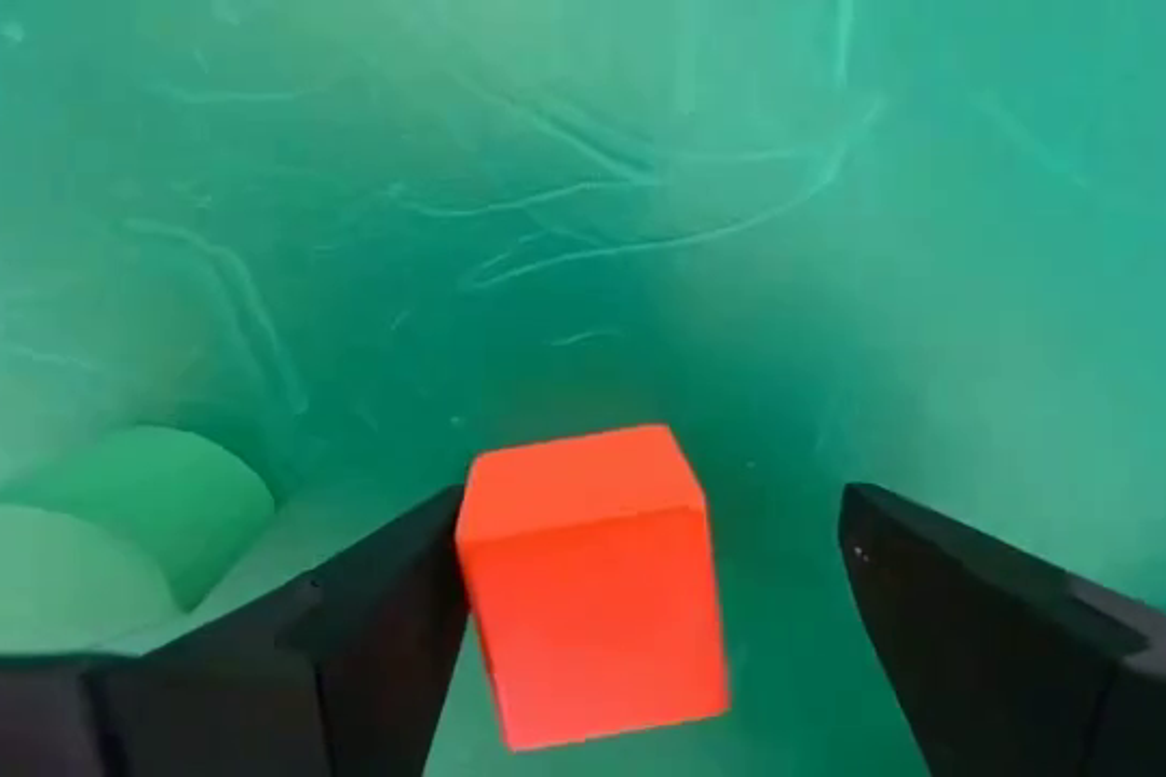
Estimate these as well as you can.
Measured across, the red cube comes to one inch.
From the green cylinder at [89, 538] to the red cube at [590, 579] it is two inches.
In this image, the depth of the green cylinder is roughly three inches.
